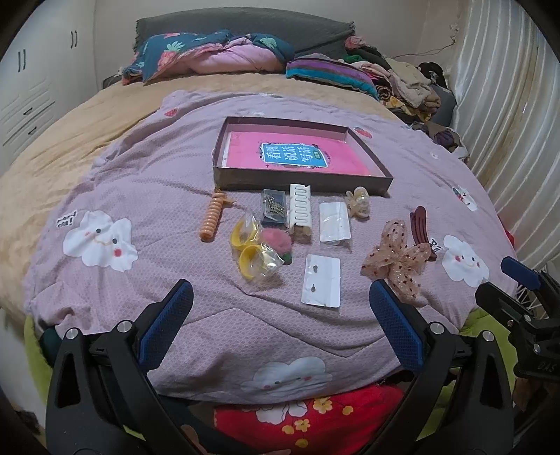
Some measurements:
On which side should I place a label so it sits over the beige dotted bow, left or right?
right
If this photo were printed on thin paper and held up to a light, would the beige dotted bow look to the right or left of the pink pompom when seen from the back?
left
